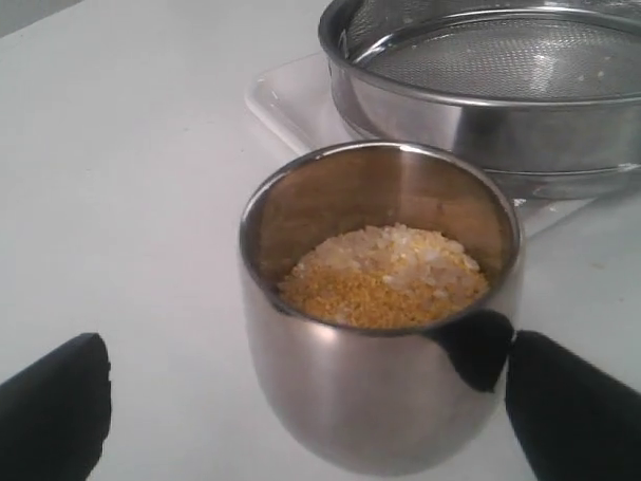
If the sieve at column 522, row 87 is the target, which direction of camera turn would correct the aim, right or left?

right

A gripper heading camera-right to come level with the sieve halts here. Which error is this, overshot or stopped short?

stopped short

